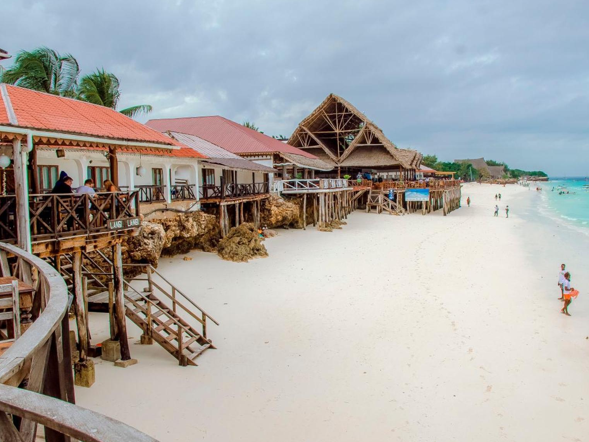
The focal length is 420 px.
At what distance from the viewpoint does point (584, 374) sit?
28.9 ft

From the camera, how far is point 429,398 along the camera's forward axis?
8007mm

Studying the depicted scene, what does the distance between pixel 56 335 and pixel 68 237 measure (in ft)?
23.1

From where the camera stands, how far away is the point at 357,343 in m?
10.5

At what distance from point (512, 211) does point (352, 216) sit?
2086 cm

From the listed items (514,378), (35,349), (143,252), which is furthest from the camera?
(143,252)

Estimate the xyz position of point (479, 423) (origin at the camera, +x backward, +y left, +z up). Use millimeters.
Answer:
(-7234, -3280, -3574)

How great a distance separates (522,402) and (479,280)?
868 cm

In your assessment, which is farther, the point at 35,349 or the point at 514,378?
the point at 514,378

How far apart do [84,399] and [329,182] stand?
76.0ft

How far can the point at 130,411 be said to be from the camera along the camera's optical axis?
303 inches

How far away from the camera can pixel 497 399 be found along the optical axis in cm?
794

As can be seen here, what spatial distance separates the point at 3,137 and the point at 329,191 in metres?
22.0

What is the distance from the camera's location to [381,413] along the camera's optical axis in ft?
24.9

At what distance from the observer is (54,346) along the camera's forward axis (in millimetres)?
2056

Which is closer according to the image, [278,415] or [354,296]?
[278,415]

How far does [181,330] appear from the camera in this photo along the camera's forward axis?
9.55 m

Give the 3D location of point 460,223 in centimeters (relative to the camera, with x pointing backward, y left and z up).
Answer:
(-3209, -1304, -19)

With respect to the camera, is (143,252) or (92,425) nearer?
(92,425)

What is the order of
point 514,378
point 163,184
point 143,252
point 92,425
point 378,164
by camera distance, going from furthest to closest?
point 378,164 > point 163,184 > point 143,252 > point 514,378 > point 92,425

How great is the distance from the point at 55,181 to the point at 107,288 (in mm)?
6194

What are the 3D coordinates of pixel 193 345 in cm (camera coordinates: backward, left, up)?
(-1042, 243, -300)

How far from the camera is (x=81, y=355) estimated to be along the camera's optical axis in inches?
348
